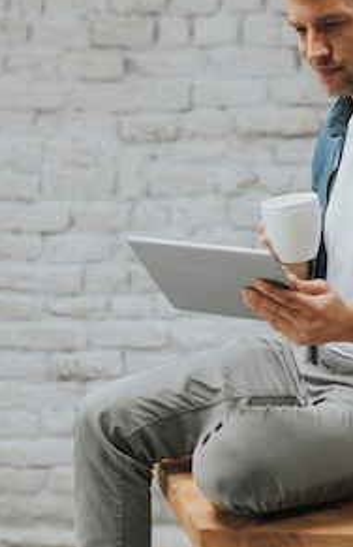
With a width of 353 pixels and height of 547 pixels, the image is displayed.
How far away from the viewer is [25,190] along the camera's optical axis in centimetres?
441

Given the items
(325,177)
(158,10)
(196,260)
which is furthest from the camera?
(158,10)

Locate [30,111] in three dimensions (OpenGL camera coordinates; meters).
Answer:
(-0.43, 0.48, -4.40)

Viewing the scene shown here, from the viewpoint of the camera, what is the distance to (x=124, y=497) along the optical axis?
261 centimetres

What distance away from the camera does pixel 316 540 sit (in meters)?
2.24

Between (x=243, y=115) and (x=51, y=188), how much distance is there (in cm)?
61

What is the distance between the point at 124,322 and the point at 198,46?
0.84 metres

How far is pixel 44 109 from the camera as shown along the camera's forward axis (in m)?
4.41

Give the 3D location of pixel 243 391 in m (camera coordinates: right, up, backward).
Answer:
(0.12, -0.21, -2.67)

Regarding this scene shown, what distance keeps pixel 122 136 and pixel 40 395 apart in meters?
0.81

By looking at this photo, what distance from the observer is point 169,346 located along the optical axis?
4.43 meters

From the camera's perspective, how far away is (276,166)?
440 cm

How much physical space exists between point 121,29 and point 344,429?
88.0 inches

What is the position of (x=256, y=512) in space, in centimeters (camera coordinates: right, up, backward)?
(13, -38, -232)

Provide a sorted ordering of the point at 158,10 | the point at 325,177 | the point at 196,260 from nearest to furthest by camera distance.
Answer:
1. the point at 196,260
2. the point at 325,177
3. the point at 158,10

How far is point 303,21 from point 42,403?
2153 mm

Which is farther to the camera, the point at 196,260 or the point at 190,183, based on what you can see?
the point at 190,183

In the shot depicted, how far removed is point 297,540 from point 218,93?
2327mm

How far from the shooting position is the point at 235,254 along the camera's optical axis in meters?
2.18

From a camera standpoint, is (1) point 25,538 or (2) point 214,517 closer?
(2) point 214,517

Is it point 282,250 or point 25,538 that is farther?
point 25,538

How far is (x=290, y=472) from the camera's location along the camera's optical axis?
2313 millimetres

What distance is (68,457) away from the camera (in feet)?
14.6
